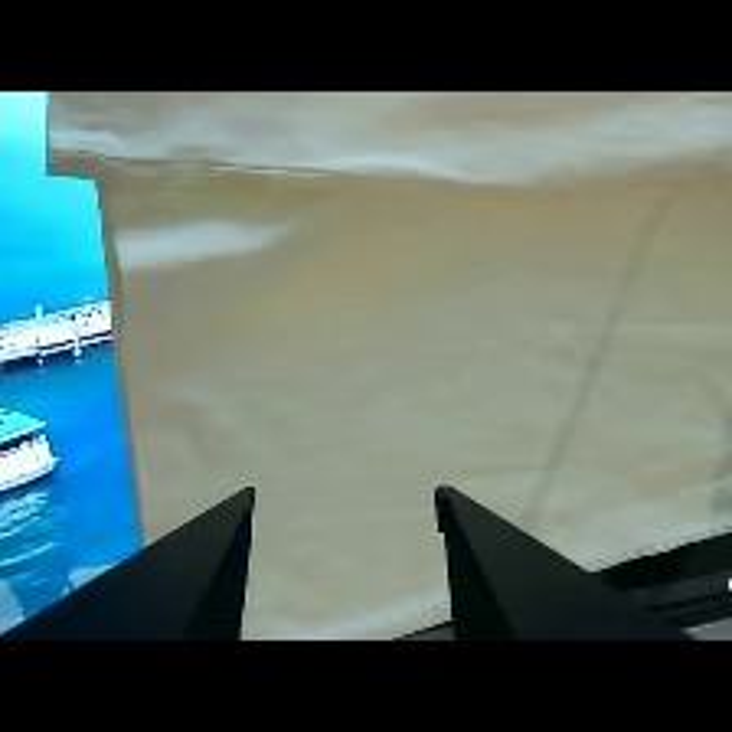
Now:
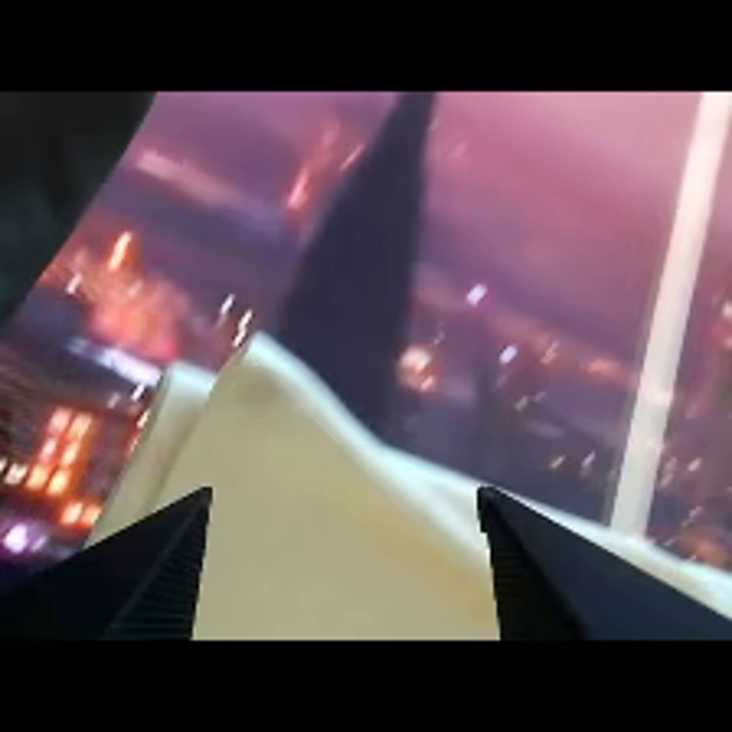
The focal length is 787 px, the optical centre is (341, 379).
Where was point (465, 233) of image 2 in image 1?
out of view
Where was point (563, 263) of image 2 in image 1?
out of view
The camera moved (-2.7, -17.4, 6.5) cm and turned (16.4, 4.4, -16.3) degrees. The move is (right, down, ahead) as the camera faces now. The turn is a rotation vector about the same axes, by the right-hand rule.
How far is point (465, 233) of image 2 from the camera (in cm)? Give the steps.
Match in image 1: out of view, so can't triangulate
Depth ≈ 31.3 cm
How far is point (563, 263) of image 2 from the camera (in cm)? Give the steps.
Match in image 1: out of view, so can't triangulate
Depth ≈ 33.0 cm
